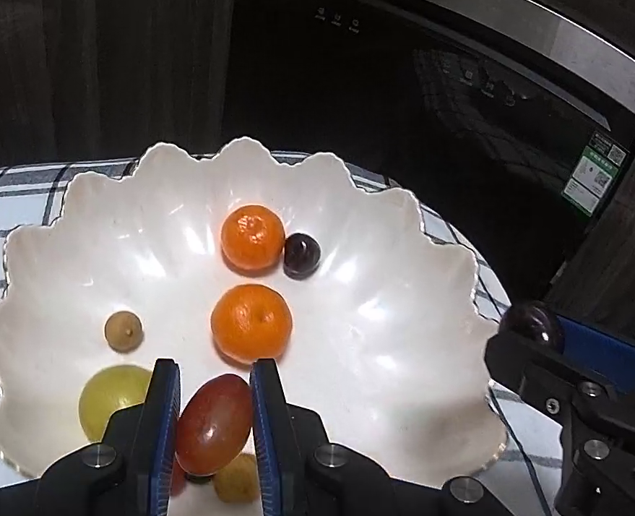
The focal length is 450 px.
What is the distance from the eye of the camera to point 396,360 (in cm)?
27.8

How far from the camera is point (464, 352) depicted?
250 mm

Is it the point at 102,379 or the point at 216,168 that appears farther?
the point at 216,168

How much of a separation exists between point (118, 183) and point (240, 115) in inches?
19.65

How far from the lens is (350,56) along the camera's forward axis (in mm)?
541

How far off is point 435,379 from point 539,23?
364 mm

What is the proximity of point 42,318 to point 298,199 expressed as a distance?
19.3 cm

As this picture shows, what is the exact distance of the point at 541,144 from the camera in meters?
0.43

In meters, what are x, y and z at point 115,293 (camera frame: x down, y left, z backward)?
(0.023, 0.126, -0.259)

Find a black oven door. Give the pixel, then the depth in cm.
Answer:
(436, 115), 50.8 cm

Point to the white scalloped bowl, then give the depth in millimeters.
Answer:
[407,289], 296 millimeters

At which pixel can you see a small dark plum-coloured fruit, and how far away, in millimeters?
(300, 254), 304 millimeters

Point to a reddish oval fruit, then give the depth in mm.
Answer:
(214, 424), 104 mm

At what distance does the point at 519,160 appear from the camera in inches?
18.19

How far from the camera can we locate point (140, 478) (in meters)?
0.07

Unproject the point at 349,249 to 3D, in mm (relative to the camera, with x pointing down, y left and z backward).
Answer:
(-6, -23, -318)

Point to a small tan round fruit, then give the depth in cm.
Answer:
(123, 330), 23.2 cm

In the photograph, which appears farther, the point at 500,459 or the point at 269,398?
the point at 500,459

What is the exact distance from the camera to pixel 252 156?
0.31m

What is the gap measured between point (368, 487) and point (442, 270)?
0.743 feet

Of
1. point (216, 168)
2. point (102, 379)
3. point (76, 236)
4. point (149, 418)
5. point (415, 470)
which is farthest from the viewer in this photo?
point (216, 168)

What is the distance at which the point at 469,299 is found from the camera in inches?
10.37
